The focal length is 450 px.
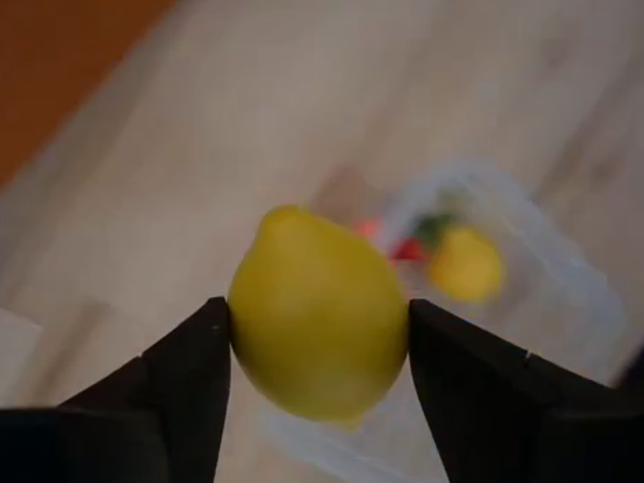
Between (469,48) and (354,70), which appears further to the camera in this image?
(469,48)

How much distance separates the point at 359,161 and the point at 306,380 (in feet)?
0.611

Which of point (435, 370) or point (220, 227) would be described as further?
point (220, 227)

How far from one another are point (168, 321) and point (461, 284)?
0.171 meters

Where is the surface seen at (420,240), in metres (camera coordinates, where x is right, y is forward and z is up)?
(0.054, 0.254, 0.001)

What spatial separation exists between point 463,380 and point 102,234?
7.81 inches

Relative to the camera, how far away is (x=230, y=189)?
240 millimetres

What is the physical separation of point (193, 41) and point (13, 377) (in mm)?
198

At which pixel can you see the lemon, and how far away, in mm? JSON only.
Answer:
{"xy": [317, 314], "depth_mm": 93}

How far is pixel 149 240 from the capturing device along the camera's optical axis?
22.9cm

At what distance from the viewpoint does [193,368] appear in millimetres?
70

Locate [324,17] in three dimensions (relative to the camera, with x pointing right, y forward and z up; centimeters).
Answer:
(0.1, 23.5, 11.8)

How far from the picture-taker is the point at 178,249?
0.237m

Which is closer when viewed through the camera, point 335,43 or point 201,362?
point 201,362

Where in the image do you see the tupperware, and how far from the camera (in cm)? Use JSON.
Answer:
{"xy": [574, 304], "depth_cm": 36.8}

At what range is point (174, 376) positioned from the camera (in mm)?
65

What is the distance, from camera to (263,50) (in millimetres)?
227

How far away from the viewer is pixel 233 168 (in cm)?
23.7

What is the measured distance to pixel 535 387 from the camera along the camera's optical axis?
66 mm
